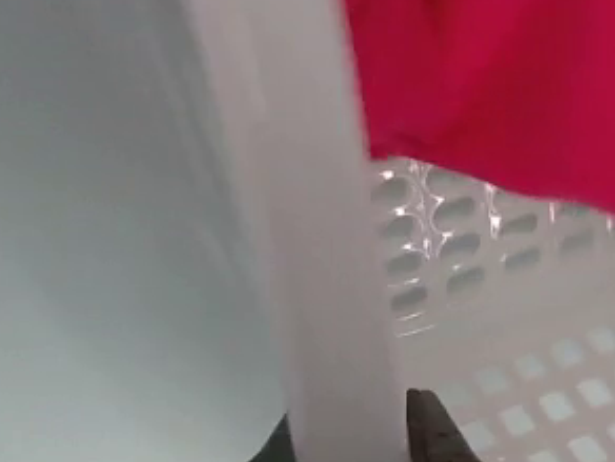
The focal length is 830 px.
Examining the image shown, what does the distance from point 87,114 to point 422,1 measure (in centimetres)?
7.2

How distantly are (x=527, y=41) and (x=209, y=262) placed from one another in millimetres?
85

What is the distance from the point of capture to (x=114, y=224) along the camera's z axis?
18.4 cm

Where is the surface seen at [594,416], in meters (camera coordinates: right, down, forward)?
(0.084, 0.054, 0.230)

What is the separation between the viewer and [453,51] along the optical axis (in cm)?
16.3

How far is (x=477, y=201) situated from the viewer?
202 mm

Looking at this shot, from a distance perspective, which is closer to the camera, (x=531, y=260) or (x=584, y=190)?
(x=584, y=190)

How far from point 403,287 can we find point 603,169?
5.6 centimetres

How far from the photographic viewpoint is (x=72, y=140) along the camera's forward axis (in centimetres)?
17.7

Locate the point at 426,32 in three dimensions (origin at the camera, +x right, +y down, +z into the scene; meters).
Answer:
(0.023, -0.038, 0.161)

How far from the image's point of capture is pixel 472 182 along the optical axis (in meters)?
0.198

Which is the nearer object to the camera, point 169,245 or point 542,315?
point 169,245

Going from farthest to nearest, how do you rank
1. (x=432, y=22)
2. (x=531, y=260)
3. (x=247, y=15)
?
1. (x=531, y=260)
2. (x=432, y=22)
3. (x=247, y=15)

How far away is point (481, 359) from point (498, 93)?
82 millimetres

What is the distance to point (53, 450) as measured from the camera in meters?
0.194

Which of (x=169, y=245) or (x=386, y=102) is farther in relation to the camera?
(x=169, y=245)

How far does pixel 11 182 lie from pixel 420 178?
89 mm

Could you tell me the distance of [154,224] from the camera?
7.34 inches

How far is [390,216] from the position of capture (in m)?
0.197

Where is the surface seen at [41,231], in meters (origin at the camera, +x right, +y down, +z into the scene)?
(-0.056, 0.000, 0.180)

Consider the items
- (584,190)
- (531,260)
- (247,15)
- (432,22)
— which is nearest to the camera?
(247,15)

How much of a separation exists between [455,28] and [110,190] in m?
0.080

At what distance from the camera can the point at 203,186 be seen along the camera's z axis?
7.36 inches
